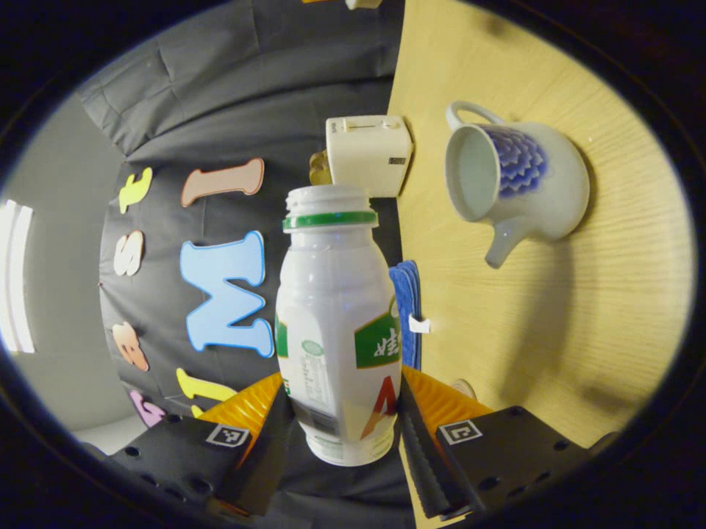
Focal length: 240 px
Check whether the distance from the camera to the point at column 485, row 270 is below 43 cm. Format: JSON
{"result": true}

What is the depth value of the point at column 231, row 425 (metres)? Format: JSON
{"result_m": 0.065}

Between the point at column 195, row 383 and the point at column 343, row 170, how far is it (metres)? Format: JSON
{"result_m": 0.883}

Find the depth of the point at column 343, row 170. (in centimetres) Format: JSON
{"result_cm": 44.5}

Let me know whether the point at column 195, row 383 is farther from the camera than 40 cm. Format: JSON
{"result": true}

